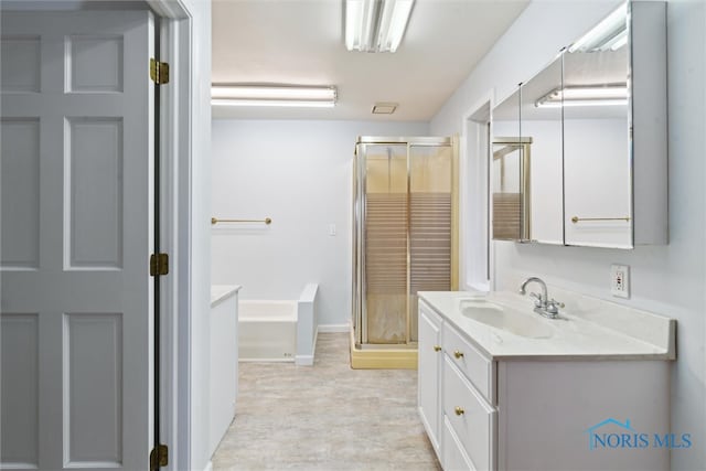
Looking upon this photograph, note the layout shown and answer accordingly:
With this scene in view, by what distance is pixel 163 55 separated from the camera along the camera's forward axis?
150 centimetres

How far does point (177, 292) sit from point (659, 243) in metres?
1.76

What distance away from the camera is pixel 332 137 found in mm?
4336

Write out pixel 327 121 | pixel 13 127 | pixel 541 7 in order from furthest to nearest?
pixel 327 121
pixel 541 7
pixel 13 127

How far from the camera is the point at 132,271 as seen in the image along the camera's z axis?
141 cm

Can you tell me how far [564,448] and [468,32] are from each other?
7.71ft

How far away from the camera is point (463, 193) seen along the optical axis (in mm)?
3164

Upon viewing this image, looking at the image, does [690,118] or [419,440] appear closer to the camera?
[690,118]

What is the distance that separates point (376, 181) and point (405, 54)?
1071mm

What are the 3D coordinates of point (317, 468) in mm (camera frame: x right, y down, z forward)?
(-183, 1186, 1850)

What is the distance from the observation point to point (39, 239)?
1.40 meters

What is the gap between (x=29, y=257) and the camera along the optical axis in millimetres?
1408

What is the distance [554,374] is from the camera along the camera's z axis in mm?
1120

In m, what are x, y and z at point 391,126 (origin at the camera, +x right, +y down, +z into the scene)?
(0.46, -1.33, 4.41)

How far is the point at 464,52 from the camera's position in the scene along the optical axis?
2.64 meters

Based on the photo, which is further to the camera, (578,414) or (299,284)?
(299,284)

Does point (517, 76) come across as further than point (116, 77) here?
Yes

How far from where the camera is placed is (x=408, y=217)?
3.33 meters

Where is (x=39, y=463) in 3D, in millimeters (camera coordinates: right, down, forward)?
(-1222, 889, 1413)

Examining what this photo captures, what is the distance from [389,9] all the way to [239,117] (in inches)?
106

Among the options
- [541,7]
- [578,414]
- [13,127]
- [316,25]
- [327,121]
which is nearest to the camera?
[578,414]

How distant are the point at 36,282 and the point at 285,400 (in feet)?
5.63

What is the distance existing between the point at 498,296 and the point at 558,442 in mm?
1104
